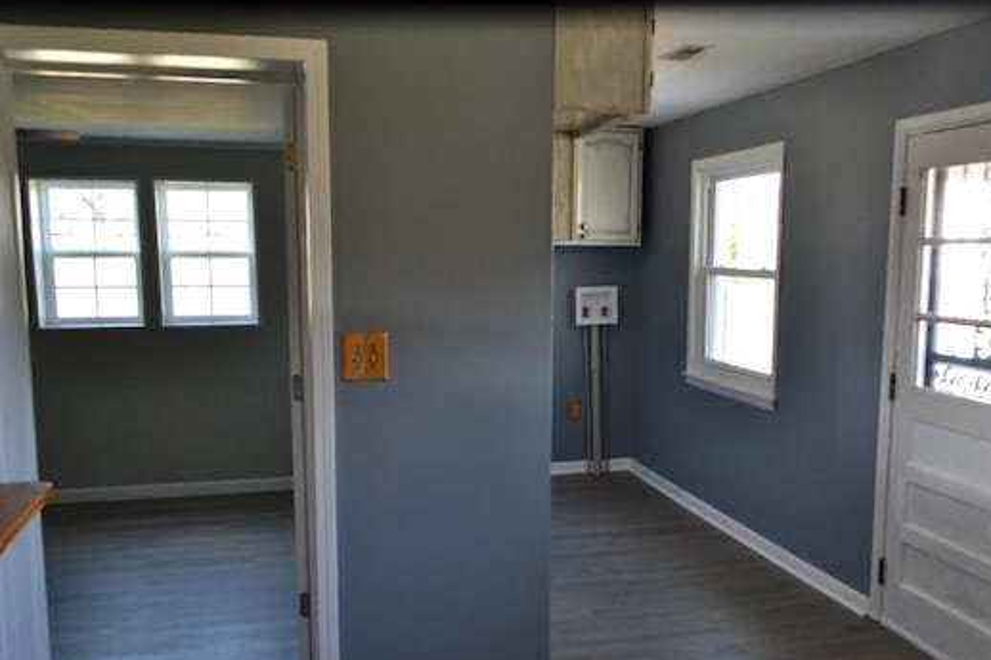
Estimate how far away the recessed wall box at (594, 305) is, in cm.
623.4
